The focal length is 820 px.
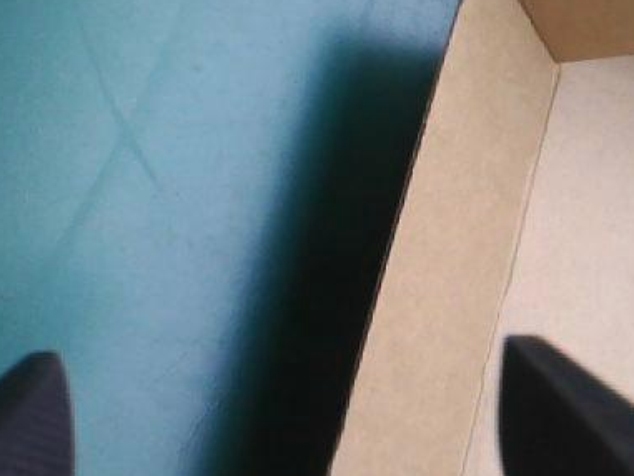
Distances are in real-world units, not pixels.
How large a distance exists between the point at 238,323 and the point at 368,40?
0.390 ft

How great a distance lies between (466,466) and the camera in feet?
1.07

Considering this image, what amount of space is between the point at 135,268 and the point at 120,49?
74 millimetres

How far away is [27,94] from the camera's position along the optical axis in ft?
0.84

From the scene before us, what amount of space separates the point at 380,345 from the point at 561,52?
15.4cm

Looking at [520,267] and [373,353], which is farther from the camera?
[520,267]

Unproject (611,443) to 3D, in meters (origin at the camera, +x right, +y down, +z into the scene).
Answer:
(0.030, 0.021, 0.089)

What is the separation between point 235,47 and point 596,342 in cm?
19.7

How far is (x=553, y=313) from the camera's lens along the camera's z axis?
1.144 feet

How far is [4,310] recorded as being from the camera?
252 mm

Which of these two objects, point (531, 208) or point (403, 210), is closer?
point (403, 210)

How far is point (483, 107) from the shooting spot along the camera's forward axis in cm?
29.3

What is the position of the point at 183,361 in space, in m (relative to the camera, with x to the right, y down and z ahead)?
(-0.045, 0.042, 0.278)

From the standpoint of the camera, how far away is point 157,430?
273mm

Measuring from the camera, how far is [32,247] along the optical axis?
0.841 ft

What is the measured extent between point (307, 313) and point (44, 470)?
0.639 feet

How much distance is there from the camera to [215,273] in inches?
11.16

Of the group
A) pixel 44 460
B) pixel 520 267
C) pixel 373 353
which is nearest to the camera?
pixel 44 460

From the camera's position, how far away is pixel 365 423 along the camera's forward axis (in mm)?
251

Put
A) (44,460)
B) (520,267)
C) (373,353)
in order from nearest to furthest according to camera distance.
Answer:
(44,460) < (373,353) < (520,267)

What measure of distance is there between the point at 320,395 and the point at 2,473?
0.21 meters

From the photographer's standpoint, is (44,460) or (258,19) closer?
(44,460)

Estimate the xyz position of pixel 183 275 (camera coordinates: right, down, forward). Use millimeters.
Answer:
(-45, 13, 278)
